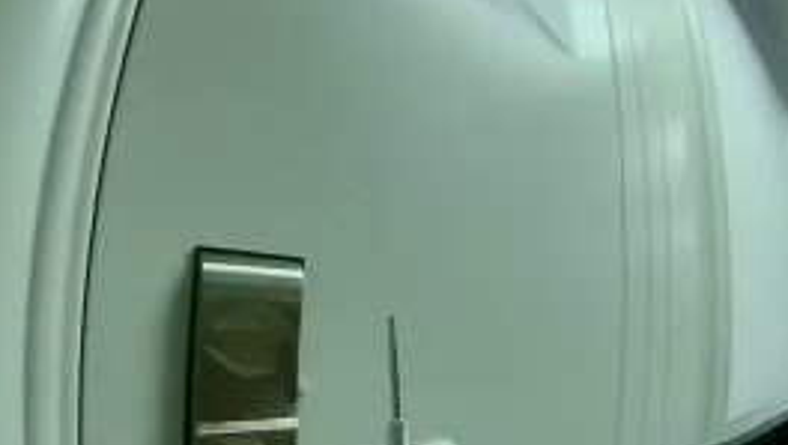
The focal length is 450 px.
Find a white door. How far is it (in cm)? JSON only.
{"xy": [428, 153], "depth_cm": 36.2}
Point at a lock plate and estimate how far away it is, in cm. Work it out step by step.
Pixel: (246, 362)
Opposite edges: (185, 368), (296, 373)
Size in the image = √((296 - 185)² + (373 - 368)²) = 111 px
Physical size ≈ 6.6 cm
Depth = focal length · physical size / size in the image = 450 · 6.6 / 111 = 26.8 cm
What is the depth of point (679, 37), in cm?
76.0
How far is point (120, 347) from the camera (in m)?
0.23
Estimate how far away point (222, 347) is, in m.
0.25
